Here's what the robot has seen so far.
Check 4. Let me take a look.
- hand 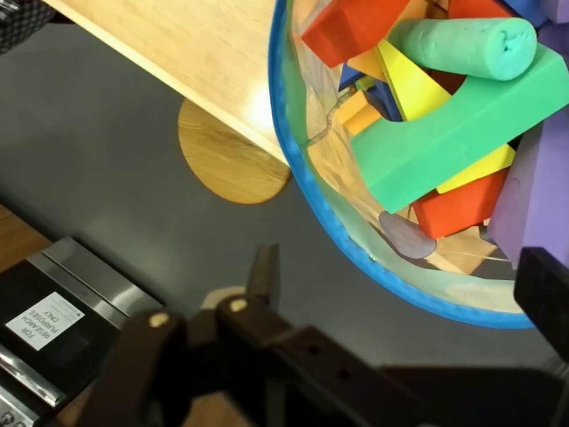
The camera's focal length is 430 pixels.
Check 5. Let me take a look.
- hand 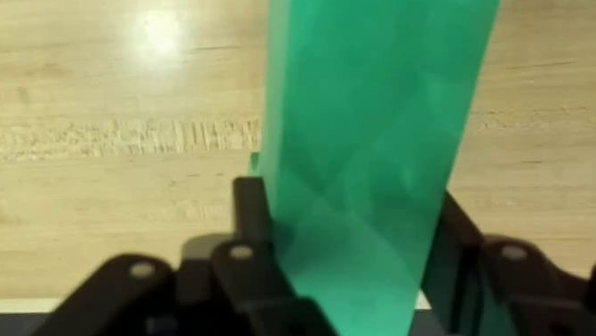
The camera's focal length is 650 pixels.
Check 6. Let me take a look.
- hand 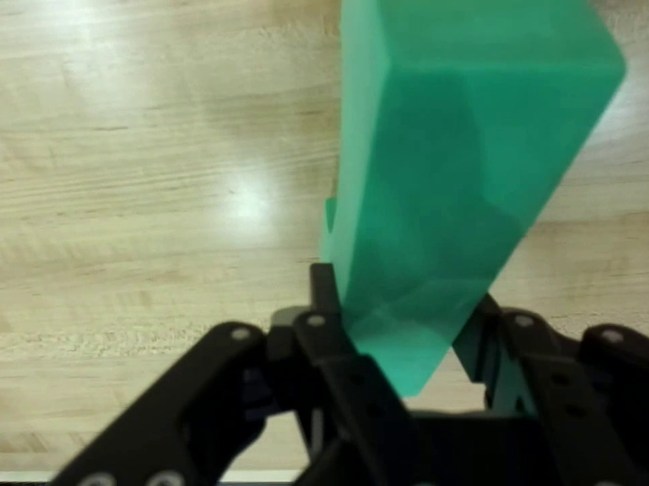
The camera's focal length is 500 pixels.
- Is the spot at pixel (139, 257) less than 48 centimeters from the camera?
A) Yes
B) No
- A
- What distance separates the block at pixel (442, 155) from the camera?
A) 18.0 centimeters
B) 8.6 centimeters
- B
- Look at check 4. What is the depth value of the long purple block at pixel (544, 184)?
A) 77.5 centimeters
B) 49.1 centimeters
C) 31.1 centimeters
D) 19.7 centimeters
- C
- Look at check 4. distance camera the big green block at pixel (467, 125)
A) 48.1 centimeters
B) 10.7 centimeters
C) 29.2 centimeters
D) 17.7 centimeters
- C
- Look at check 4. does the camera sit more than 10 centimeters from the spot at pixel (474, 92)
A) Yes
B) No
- A
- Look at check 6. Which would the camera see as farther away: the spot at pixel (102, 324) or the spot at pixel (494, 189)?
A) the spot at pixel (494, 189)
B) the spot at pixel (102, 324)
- B
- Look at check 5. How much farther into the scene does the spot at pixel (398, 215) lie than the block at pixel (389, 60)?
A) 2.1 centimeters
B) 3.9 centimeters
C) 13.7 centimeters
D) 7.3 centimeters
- A
